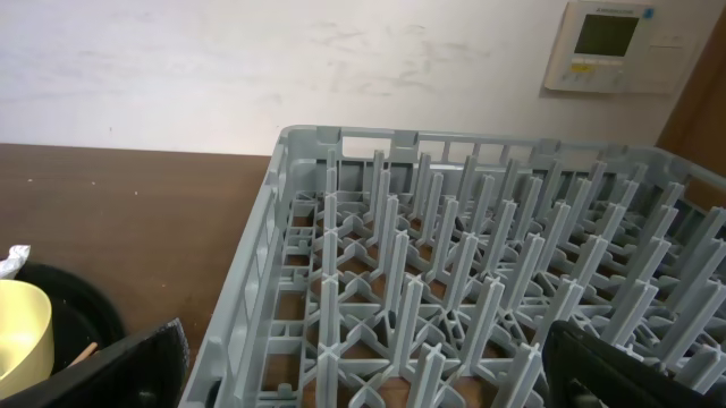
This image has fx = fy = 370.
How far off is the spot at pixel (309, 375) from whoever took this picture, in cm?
25.2

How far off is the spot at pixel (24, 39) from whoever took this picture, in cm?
51.4

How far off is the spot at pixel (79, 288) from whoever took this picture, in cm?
30.4

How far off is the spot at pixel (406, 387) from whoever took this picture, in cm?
25.8

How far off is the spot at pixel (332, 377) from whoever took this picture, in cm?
23.6

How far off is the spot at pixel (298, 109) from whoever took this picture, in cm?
58.2

